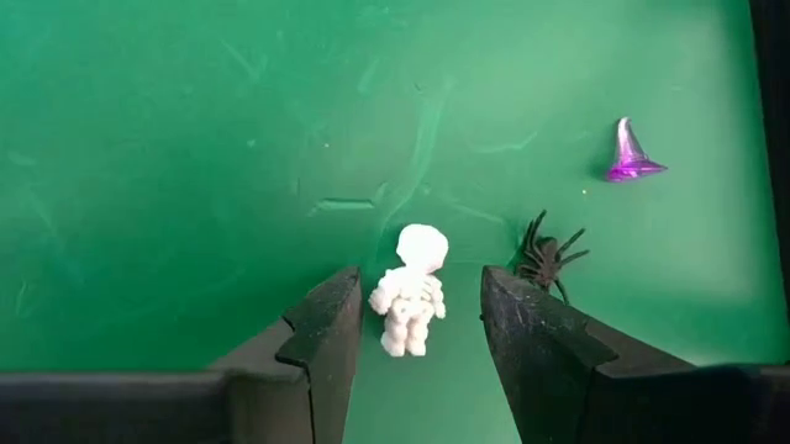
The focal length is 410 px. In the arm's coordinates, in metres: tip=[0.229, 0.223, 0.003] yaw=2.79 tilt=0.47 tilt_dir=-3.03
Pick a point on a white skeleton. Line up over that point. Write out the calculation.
White skeleton: at (410, 304)
Spot straight below the gripper: (427, 284)
Error right in the image ≈ -0.005 m
Error up in the image ≈ -0.004 m
Image right, in the arm's axes = (cos(yaw), sin(yaw)) = (cos(2.79), sin(2.79)) = (-0.939, 0.344)
Image up, in the arm's axes = (-sin(yaw), cos(yaw)) = (-0.344, -0.939)
Move = error right · image right + error up · image up = -0.005 · (-0.939, 0.344) + (-0.004) · (-0.344, -0.939) = (0.006, 0.002) m
Target = tip + move = (0.229, 0.223) + (0.006, 0.002) = (0.235, 0.225) m
Distance to move = √(0.006² + 0.002²) = 0.006 m
Lined up to begin with (within 0.02 m)? 0.006 < 0.02, so yes
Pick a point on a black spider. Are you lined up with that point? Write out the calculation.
Black spider: at (546, 262)
Spot straight below the gripper: (427, 284)
Error right in the image ≈ 0.045 m
Error up in the image ≈ 0.002 m
Image right, in the arm's axes = (cos(yaw), sin(yaw)) = (cos(2.79), sin(2.79)) = (-0.939, 0.344)
Image up, in the arm's axes = (-sin(yaw), cos(yaw)) = (-0.344, -0.939)
Move = error right · image right + error up · image up = 0.045 · (-0.939, 0.344) + 0.002 · (-0.344, -0.939) = (-0.043, 0.014) m
Target = tip + move = (0.229, 0.223) + (-0.043, 0.014) = (0.186, 0.237) m
Distance to move = √((-0.043)² + 0.014²) = 0.045 m
Lined up (within 0.02 m)? 0.045 ≥ 0.02, so no
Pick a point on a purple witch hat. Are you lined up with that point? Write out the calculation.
Purple witch hat: at (632, 153)
Spot straight below the gripper: (427, 284)
Error right in the image ≈ 0.084 m
Error up in the image ≈ 0.037 m
Image right, in the arm's axes = (cos(yaw), sin(yaw)) = (cos(2.79), sin(2.79)) = (-0.939, 0.344)
Image up, in the arm's axes = (-sin(yaw), cos(yaw)) = (-0.344, -0.939)
Move = error right · image right + error up · image up = 0.084 · (-0.939, 0.344) + 0.037 · (-0.344, -0.939) = (-0.092, -0.006) m
Target = tip + move = (0.229, 0.223) + (-0.092, -0.006) = (0.137, 0.217) m
Distance to move = √((-0.092)² + (-0.006)²) = 0.092 m
Lined up (within 0.02 m)? 0.092 ≥ 0.02, so no
